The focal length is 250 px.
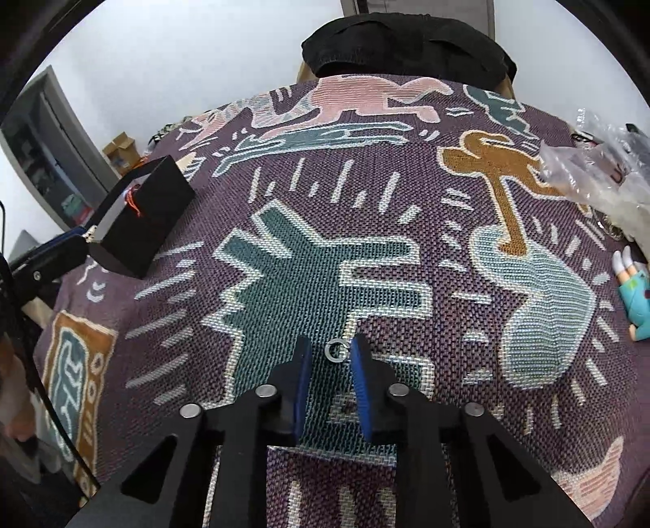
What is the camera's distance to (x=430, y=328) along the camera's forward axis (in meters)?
0.12

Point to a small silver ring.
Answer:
(336, 350)

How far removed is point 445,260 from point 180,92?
2097mm

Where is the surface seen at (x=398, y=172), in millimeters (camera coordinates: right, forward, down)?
(60, 195, -92)

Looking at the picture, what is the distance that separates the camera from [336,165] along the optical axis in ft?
0.70

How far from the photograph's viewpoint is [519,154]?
0.19 m

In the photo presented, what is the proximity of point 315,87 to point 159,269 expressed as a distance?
0.33 m

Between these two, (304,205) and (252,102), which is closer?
(304,205)

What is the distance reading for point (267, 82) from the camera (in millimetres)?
1217

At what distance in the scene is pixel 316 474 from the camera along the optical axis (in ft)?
0.31

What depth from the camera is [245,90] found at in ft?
4.14

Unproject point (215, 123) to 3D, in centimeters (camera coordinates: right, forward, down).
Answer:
(-20.6, 35.5, -28.4)

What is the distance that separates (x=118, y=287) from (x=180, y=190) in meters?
0.12

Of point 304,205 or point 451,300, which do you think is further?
point 304,205

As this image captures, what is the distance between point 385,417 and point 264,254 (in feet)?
0.44

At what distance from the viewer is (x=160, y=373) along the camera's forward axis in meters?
0.14

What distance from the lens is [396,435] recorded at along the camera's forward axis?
6.5cm

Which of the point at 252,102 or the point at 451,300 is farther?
the point at 252,102
